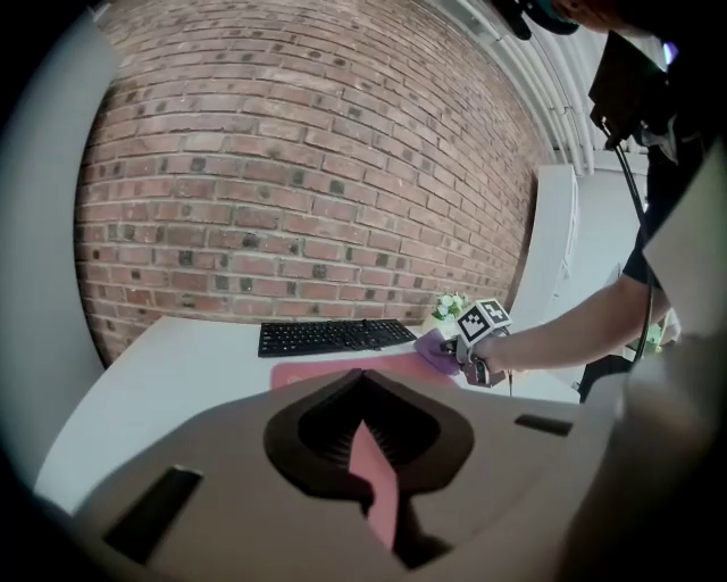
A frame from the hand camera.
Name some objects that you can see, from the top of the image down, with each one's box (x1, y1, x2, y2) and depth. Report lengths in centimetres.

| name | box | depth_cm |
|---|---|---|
| white flower plant | [432, 293, 470, 323] | 50.9 |
| black keyboard | [258, 319, 416, 357] | 38.3 |

